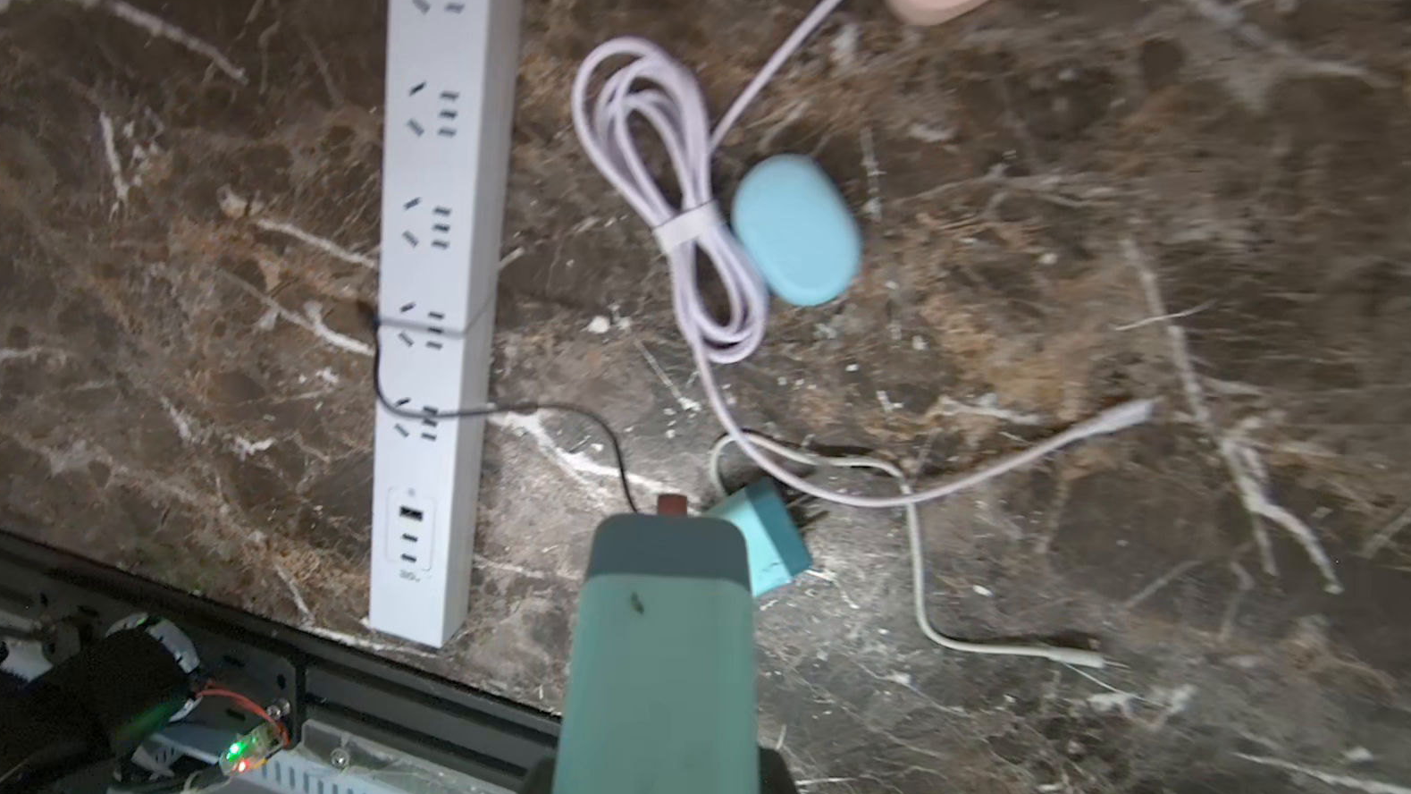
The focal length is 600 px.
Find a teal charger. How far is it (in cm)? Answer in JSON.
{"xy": [655, 788], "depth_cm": 7.2}
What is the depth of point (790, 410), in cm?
28.3
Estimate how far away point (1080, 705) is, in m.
0.295
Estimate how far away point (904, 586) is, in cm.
29.6
